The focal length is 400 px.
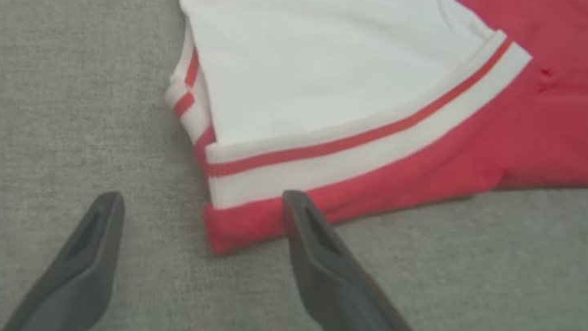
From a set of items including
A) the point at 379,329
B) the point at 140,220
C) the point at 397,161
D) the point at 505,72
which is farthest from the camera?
the point at 505,72

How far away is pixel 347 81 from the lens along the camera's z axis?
143 millimetres

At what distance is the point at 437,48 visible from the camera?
165mm

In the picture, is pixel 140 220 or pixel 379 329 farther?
pixel 140 220

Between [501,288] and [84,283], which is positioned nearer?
[84,283]

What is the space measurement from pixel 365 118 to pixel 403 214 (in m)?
0.033

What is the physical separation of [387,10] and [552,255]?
0.106m

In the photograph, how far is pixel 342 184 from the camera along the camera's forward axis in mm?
121

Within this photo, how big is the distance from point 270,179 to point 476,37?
11.4 cm

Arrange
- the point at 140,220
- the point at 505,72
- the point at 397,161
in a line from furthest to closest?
the point at 505,72
the point at 397,161
the point at 140,220

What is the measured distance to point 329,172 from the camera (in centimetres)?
12.0

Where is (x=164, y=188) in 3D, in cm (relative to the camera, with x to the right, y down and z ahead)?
(-3.7, 0.7, 11.0)

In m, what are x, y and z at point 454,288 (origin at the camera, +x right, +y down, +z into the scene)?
(0.047, 0.037, 0.129)

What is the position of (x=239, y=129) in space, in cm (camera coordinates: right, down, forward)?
(-1.6, -1.0, 11.5)

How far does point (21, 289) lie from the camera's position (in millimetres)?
84

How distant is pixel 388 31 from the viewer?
0.534 ft

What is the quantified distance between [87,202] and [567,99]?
0.611 ft

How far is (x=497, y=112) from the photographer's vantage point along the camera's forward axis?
0.533 feet

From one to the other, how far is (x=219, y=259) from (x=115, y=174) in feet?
0.127

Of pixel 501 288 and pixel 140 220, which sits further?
pixel 501 288

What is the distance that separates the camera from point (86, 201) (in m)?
0.100

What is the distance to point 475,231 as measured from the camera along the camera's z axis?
0.144 m

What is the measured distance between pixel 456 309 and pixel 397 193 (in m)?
0.037
